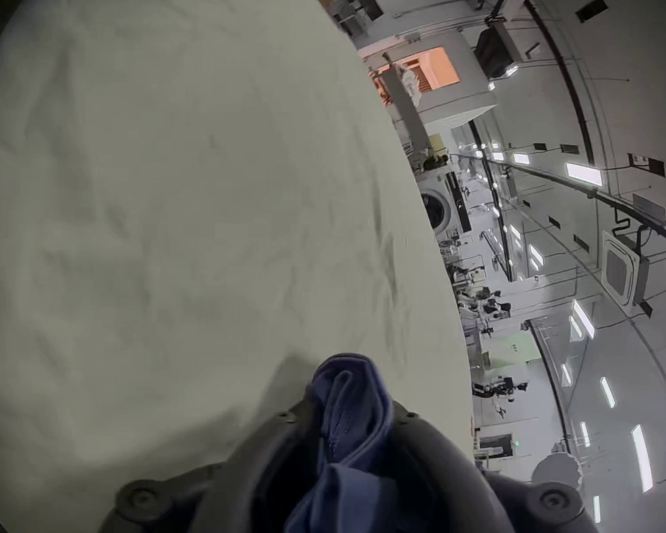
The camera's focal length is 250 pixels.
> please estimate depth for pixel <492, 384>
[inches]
Around 145.2 in.
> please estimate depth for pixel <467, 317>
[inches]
Around 191.7 in.
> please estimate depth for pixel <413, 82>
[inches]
Around 67.1 in.
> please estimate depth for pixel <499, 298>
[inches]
Around 211.7 in.
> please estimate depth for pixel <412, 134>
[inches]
Around 72.6 in.
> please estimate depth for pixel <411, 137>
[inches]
Around 74.0 in.
